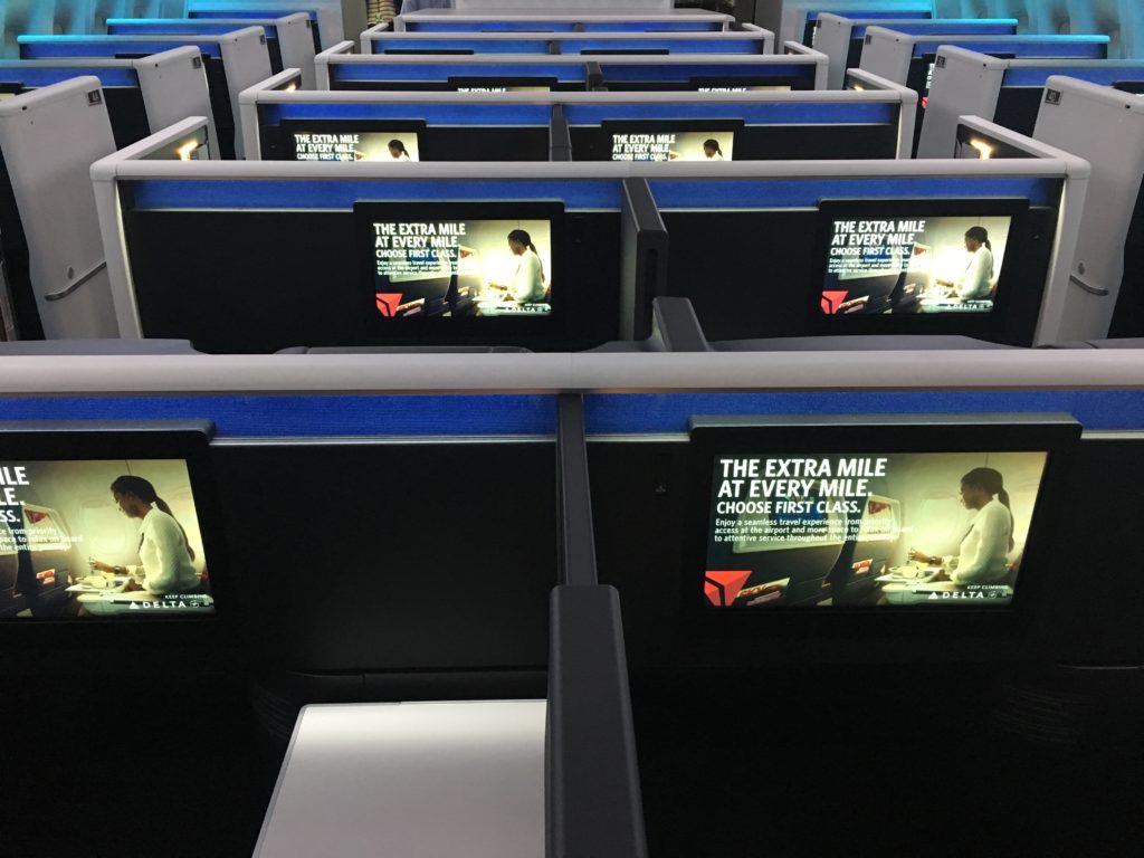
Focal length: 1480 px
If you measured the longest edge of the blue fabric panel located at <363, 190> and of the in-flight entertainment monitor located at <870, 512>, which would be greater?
The blue fabric panel
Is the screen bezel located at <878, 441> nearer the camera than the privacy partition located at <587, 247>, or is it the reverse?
The screen bezel
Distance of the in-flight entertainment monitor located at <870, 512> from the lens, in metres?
About 1.82 metres
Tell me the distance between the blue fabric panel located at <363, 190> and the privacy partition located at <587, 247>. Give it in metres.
About 0.45 metres
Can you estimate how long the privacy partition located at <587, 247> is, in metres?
About 1.90 metres
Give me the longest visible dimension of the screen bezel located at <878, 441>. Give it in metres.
About 0.47 metres
